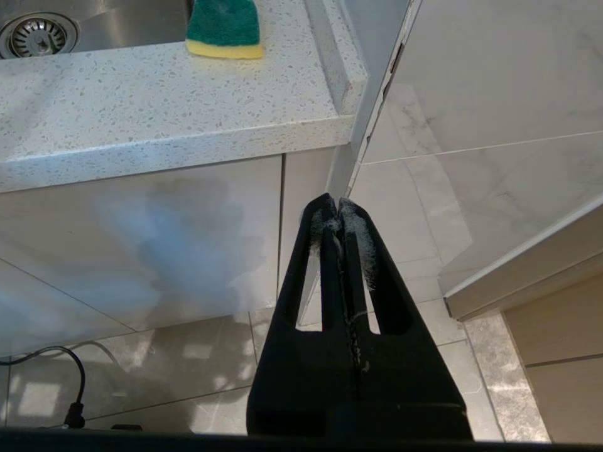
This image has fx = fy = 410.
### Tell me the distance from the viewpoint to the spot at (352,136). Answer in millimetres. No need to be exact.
329 mm

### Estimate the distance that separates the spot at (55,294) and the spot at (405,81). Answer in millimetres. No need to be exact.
586 mm

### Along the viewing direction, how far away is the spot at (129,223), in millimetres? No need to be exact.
432 mm

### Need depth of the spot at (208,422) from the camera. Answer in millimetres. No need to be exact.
898 mm

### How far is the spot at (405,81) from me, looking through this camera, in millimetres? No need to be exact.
257 mm

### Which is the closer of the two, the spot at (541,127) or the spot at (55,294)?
the spot at (541,127)

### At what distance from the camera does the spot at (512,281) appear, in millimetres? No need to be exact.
722 mm

